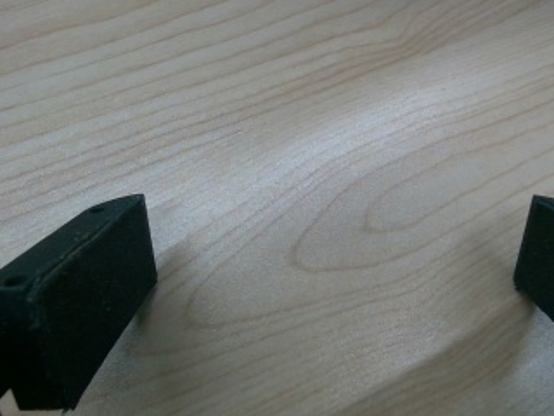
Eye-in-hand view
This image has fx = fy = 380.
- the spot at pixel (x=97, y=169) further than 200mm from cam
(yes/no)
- no
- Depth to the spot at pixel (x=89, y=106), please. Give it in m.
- 0.122m
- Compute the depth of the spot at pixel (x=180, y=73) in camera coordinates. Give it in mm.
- 125mm
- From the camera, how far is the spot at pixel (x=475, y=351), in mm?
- 85mm
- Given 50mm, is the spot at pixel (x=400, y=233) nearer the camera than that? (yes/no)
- no
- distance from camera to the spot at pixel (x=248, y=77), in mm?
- 123mm
